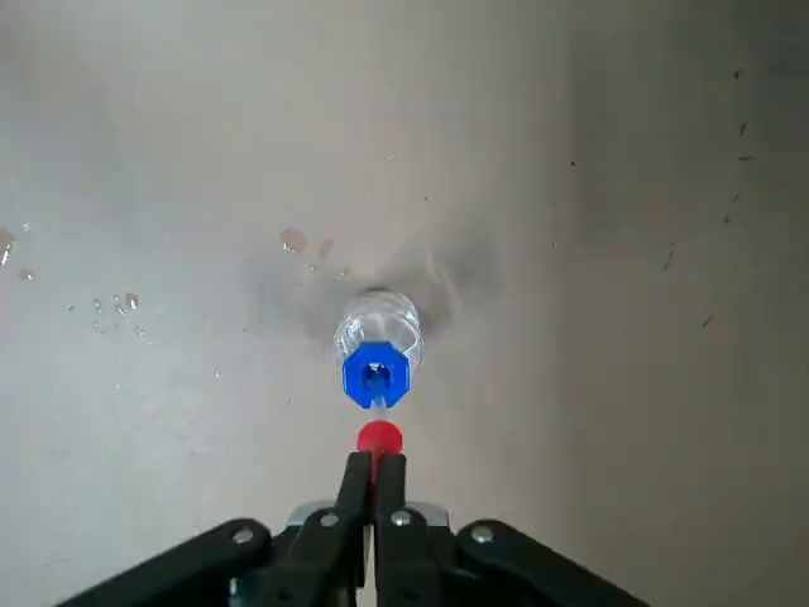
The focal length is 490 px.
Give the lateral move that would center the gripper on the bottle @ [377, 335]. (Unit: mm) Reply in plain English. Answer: With respect to the gripper tips, the lateral displacement of the bottle @ [377, 335] is 8 mm left.
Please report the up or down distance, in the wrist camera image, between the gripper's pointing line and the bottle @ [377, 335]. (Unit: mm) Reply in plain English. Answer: Looking through the wrist camera, the vertical separation between the gripper's forward line and the bottle @ [377, 335] is 24 mm up.
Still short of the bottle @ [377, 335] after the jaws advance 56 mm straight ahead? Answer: yes
